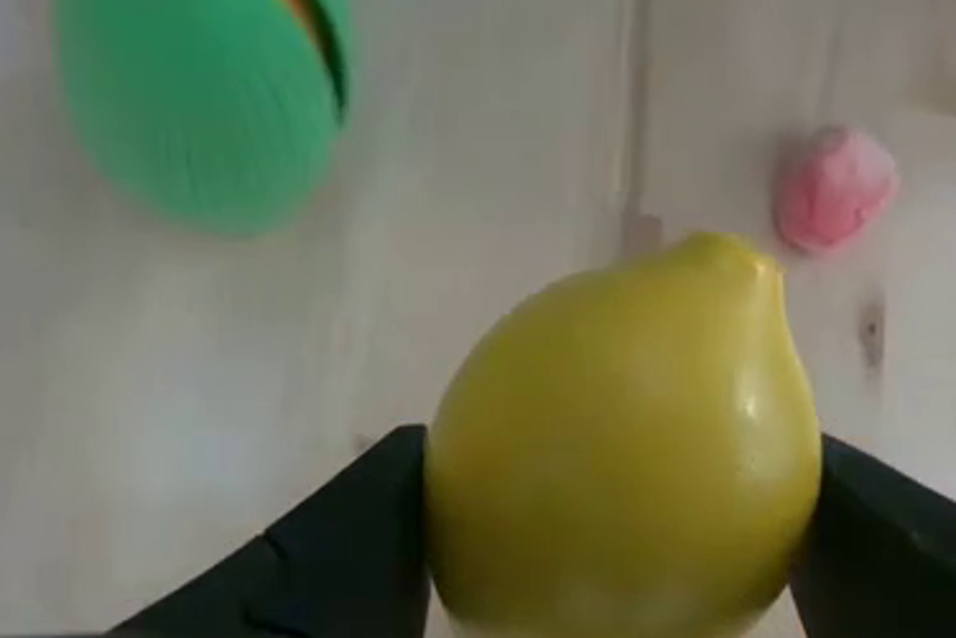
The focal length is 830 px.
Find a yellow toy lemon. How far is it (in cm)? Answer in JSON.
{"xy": [620, 465], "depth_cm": 8.1}
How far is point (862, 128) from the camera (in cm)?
22.8
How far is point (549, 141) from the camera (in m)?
0.204
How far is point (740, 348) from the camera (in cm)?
8.4
